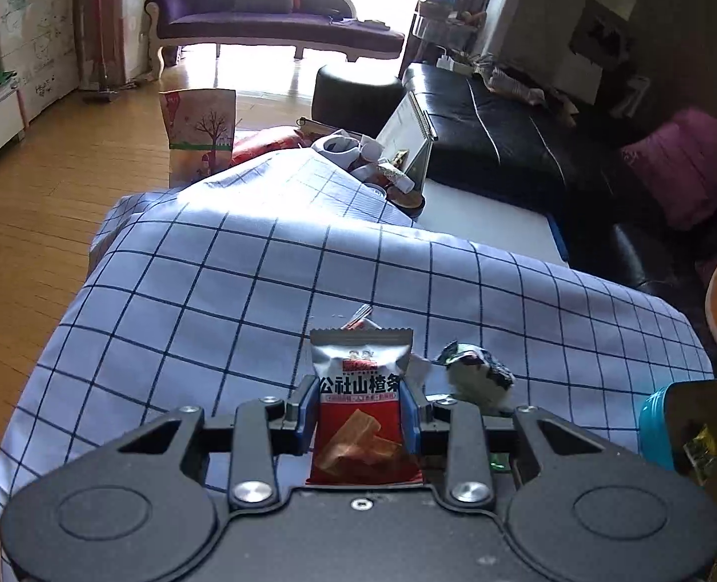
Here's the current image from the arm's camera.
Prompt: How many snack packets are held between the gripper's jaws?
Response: Just one

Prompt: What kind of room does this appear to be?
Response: A living room

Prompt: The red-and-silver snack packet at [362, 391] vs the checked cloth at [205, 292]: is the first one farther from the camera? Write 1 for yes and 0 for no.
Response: 0

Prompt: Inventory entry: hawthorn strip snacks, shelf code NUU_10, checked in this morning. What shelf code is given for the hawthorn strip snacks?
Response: The shelf code for the hawthorn strip snacks is NUU_10.

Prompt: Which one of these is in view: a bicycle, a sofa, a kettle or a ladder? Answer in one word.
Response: Sofa

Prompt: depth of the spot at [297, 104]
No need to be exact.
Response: 1.77 meters, roughly.

